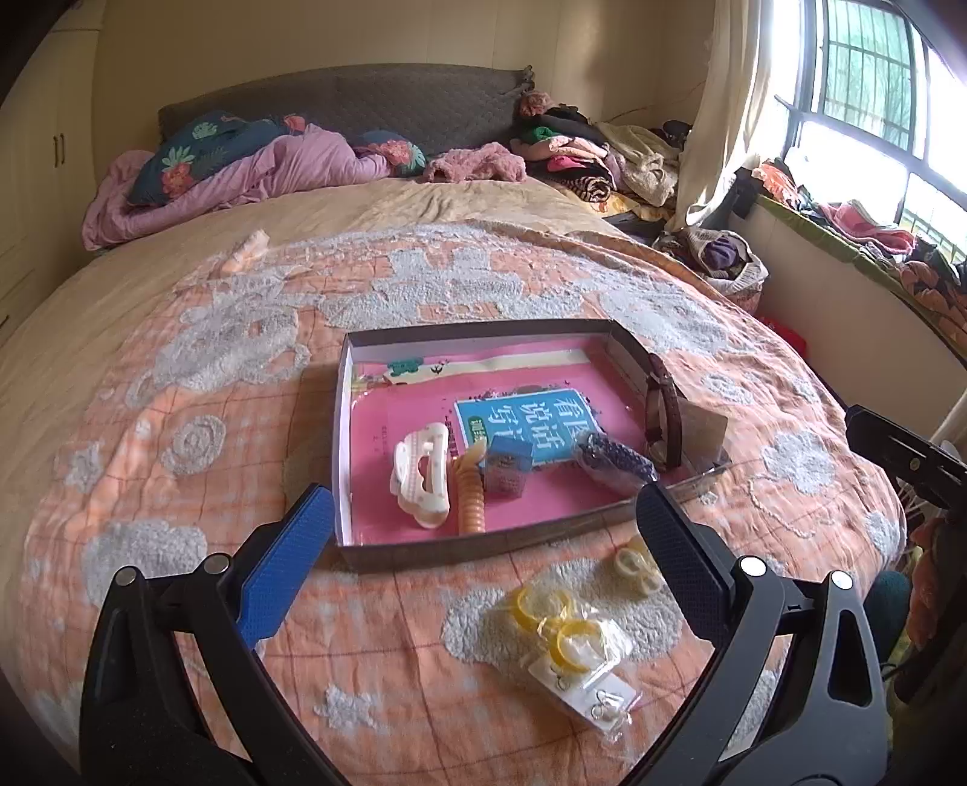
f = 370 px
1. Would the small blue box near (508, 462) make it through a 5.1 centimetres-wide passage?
Yes.
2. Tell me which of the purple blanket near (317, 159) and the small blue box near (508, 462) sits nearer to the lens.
The small blue box is closest.
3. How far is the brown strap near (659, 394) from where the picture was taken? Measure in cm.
The brown strap near (659, 394) sits about 30.6 centimetres away.
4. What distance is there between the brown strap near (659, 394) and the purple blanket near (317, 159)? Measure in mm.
It's about 1407 millimetres.
